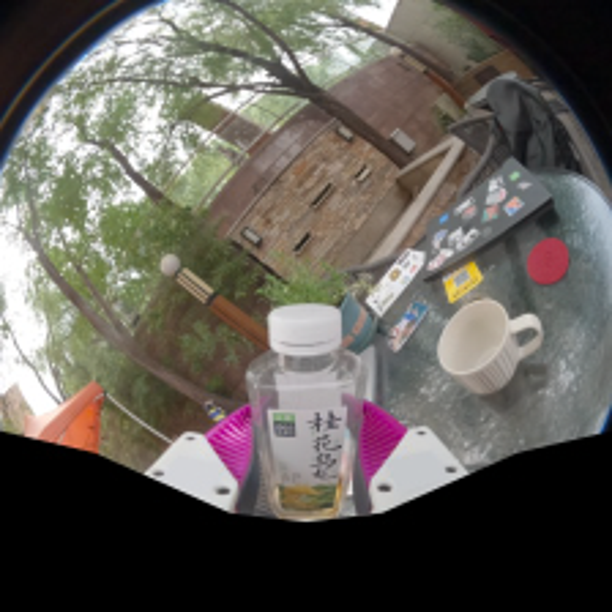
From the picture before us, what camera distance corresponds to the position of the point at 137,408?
8.177 feet

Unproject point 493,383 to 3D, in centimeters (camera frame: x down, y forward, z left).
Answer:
(8.3, 18.1, -19.5)

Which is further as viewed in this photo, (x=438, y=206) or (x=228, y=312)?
(x=228, y=312)

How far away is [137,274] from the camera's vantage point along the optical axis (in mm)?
2490

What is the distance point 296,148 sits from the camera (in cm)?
313.0

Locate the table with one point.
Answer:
[534,411]

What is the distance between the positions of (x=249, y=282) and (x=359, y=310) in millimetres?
2559

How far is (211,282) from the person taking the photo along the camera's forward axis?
2677 millimetres

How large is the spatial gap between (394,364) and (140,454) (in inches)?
168.49

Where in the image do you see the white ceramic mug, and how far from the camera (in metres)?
[484,345], 0.228 metres

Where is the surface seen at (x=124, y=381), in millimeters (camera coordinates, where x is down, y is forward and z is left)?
(1068, 2445, 2558)

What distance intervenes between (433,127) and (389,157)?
1.504 metres

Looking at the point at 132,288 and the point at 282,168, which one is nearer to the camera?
the point at 132,288

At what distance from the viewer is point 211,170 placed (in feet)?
9.651

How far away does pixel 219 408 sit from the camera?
8.865 feet

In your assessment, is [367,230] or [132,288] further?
[367,230]

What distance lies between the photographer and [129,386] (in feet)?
8.108

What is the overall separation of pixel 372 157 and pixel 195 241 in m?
2.980

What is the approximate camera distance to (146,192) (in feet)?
8.088
